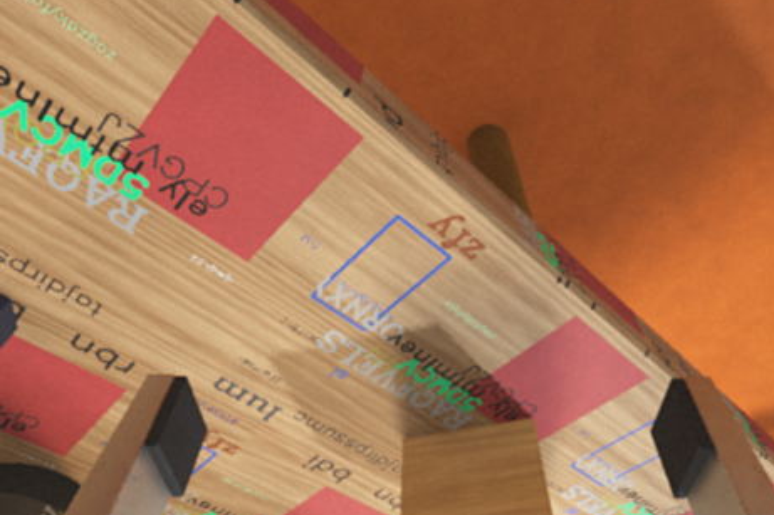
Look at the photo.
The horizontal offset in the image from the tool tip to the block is 2 centimetres right.
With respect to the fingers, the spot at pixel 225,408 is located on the left.
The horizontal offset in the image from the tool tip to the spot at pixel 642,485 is 11 centimetres right.
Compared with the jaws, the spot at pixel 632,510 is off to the right.
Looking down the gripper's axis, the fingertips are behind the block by 4 centimetres.
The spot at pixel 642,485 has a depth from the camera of 28 centimetres.
